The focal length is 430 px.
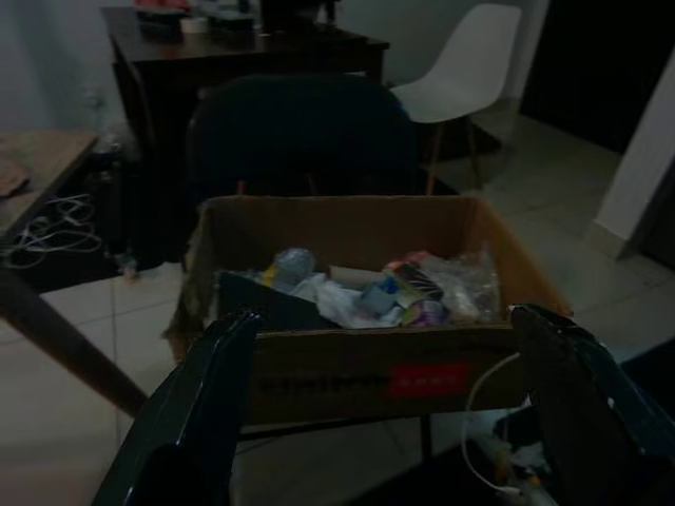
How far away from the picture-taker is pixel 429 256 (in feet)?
2.50

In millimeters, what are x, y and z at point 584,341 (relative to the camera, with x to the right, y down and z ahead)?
(47, 17, 83)

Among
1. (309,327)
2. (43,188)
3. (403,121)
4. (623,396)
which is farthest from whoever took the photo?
(403,121)

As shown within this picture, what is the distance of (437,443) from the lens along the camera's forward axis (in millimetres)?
933

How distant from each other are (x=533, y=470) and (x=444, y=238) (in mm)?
553

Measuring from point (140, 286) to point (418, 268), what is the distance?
0.96 metres

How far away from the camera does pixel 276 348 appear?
448mm

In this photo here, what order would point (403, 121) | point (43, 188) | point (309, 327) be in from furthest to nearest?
point (403, 121) > point (309, 327) > point (43, 188)

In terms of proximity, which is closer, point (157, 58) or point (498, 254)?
point (498, 254)

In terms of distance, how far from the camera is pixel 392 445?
0.93 meters

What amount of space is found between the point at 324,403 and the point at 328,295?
0.17 meters

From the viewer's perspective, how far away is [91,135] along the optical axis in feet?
1.67

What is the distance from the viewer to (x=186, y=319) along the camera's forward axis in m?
0.48

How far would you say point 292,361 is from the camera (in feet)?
1.53

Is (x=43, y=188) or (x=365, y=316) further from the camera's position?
(x=365, y=316)

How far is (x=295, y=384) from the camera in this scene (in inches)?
19.51

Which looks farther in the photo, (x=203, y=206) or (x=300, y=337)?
(x=203, y=206)

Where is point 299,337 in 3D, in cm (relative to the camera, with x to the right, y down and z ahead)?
(-4.4, 8.7, 44.2)

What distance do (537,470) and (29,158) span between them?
1042mm

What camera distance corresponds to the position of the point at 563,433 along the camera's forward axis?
0.280ft

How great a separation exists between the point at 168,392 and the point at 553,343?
0.247 ft

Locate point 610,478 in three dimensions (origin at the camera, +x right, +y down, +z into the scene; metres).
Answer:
(0.044, 0.037, 0.071)

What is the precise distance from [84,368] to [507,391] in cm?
57.3
